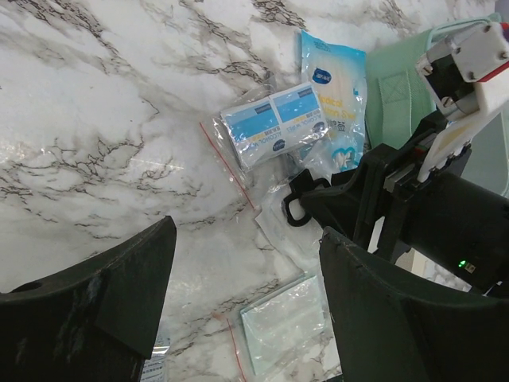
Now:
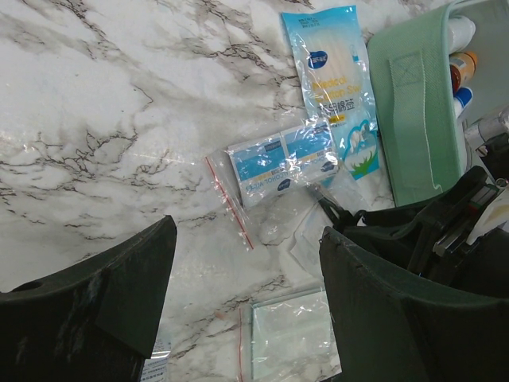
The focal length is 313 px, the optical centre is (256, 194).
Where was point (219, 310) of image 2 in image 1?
[216, 311]
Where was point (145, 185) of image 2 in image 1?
[150, 189]
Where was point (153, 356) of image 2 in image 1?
[153, 351]
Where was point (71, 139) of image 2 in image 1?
[84, 145]
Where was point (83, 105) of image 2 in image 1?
[95, 114]
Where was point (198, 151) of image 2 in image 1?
[199, 159]
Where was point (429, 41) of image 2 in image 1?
[414, 62]
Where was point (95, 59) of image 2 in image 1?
[108, 73]
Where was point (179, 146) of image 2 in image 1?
[182, 154]
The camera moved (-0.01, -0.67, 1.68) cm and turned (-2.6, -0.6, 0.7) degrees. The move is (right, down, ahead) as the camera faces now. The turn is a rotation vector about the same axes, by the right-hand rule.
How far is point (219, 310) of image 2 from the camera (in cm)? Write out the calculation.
Match in image 1: (216, 311)
Lens distortion: small
With the camera's turn undone = (216, 311) rotated by (2.6, 0.6, -0.7) degrees = (221, 295)
Disparity in y = 295 − 310 = -15 px
Pixels from centre = 295 − 194 = 101 px
Depth = (focal length × move down − pixels from centre × move ahead) ÷ disparity = (313 × (-0.67) − 101 × 1.68) ÷ (-15) = (-209.71 − 169.68) ÷ (-15) = -379.39 ÷ (-15) = 25.3 cm
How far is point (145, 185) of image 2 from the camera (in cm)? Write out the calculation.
Match in image 1: (150, 189)
Lens distortion: small
With the camera's turn undone = (150, 189) rotated by (2.6, 0.6, -0.7) degrees = (153, 176)
Disparity in y = 176 − 185 = -9 px, too small to triangulate
Depth by eye ≈ 21.3 cm
